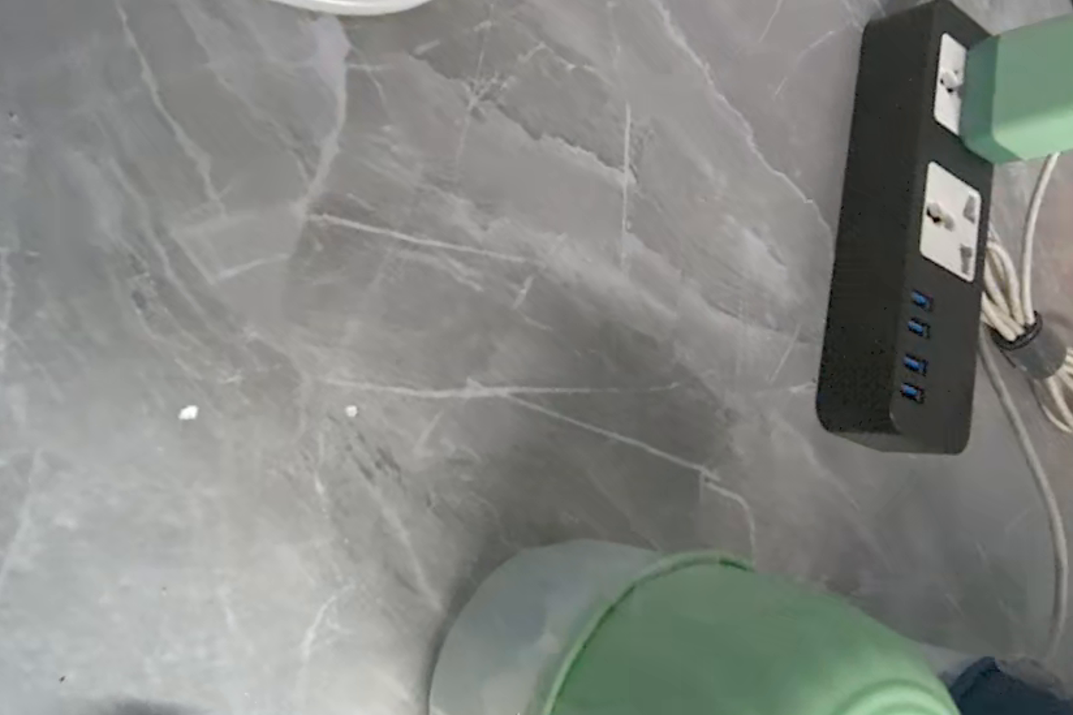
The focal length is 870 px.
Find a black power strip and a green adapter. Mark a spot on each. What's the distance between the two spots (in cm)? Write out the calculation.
Black power strip: at (896, 377), depth ~ 29.9 cm
Green adapter: at (1045, 89), depth ~ 30.7 cm
Gap in the image plane ~ 10.9 cm
Depth gap = 30.7 - 29.9 = 0.8 cm
Distance = sqrt(gap in the image plane**2 + depth gap**2) = sqrt(10.9**2 + 0.8**2) = 10.9 cm
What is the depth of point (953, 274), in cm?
32.0
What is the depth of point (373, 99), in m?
0.234
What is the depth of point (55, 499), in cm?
18.6
